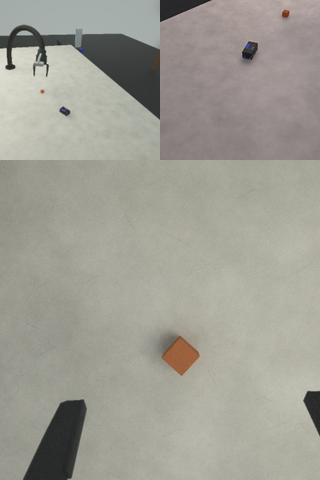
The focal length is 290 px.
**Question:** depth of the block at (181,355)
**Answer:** 232 millimeters

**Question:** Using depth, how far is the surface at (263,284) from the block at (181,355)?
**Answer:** 94 millimeters

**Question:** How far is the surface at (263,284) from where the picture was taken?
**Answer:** 246 millimeters

